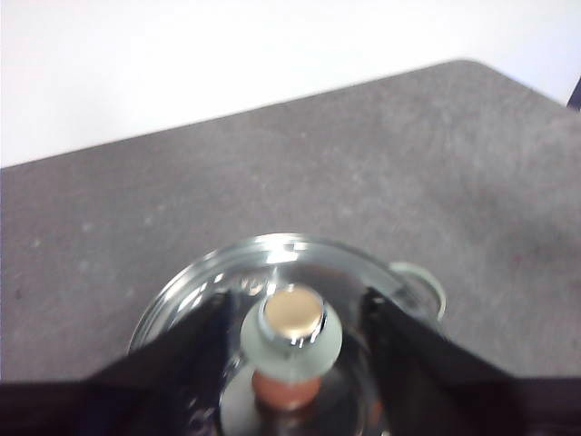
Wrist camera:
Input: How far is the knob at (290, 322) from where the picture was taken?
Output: 26.8 cm
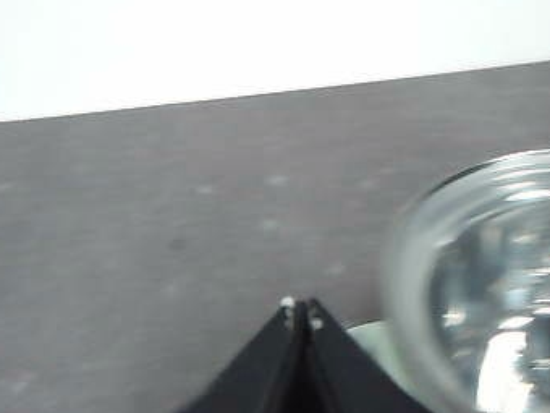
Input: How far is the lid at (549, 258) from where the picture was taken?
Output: 39.7 cm
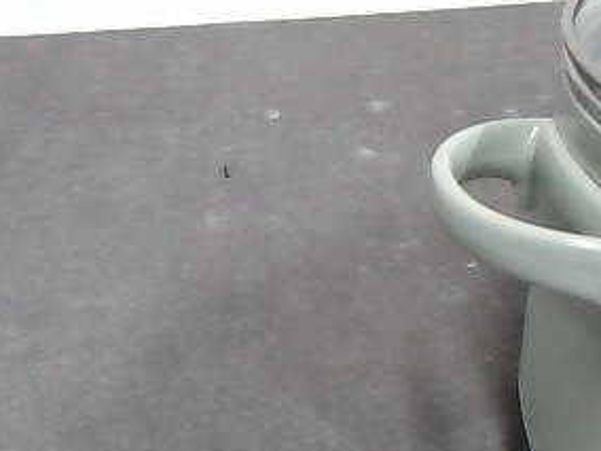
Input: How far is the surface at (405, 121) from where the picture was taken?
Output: 55.0 cm
